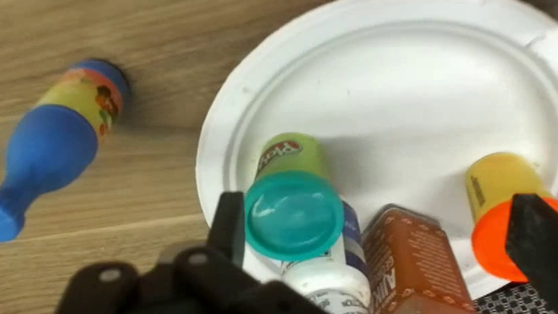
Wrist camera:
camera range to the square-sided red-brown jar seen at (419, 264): 261 millimetres
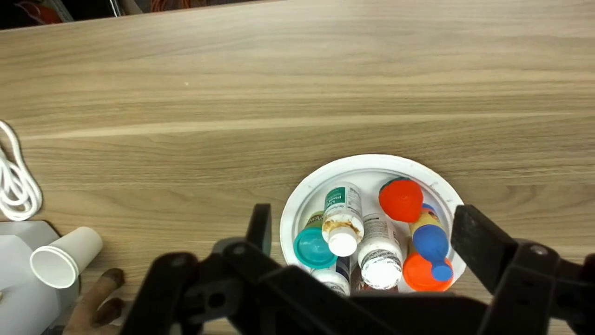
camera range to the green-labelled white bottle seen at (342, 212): 332 millimetres
